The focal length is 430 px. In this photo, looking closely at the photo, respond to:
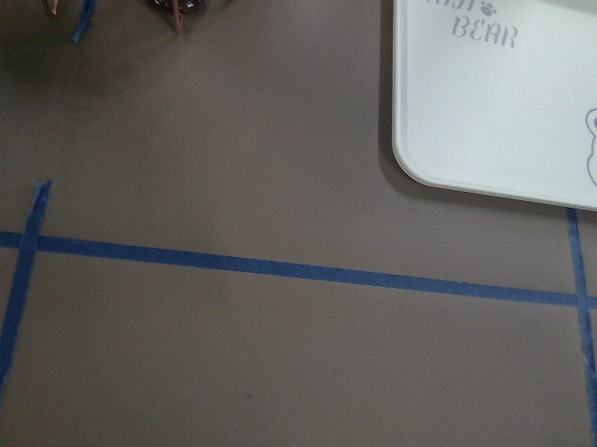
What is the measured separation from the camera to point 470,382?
304mm

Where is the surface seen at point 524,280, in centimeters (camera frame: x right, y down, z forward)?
(17.3, 4.2, 33.2)

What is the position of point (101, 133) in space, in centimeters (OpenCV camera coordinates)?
(-13.6, -6.4, 29.8)

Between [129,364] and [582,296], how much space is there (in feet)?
1.10

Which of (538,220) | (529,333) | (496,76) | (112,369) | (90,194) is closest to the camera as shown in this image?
(112,369)

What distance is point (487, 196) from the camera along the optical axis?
344 mm

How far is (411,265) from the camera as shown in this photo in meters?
0.32

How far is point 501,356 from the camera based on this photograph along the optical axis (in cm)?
31.3

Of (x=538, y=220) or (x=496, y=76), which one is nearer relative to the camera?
(x=538, y=220)

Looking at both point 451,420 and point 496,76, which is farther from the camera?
point 496,76

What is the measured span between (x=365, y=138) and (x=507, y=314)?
17.0cm

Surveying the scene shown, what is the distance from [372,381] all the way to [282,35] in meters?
0.27

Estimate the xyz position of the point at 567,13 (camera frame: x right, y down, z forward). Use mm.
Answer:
(253, -201, 406)

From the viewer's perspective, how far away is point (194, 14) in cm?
33.5

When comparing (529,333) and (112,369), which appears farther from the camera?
(529,333)

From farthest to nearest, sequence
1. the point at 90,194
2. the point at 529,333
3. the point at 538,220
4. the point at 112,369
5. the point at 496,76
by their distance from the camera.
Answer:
the point at 496,76
the point at 538,220
the point at 529,333
the point at 90,194
the point at 112,369

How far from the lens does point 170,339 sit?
0.27 metres

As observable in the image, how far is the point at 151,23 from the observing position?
1.070 ft

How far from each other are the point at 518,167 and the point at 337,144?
0.15 m

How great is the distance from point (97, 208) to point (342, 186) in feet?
0.56

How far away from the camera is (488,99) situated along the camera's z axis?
36.4cm

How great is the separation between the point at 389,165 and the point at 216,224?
139 mm

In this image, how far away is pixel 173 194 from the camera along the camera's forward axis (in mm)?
296
